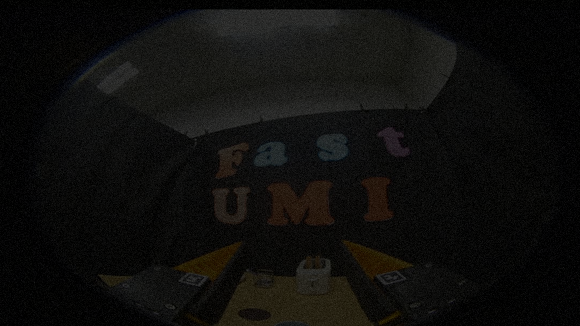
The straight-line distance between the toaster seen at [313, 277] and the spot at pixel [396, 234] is 23 inches.
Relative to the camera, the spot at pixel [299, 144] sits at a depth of 49 inches.
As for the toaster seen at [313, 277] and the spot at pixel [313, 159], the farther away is the spot at pixel [313, 159].
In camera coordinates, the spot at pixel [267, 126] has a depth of 56 inches.
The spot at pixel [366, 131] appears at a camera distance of 44 inches.
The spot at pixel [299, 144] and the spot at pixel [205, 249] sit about 49 inches from each other.
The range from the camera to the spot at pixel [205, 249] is 47 inches.
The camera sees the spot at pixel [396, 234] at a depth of 31 inches.
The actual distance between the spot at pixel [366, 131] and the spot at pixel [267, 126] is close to 31 inches.
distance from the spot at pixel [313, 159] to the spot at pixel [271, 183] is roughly 13 inches
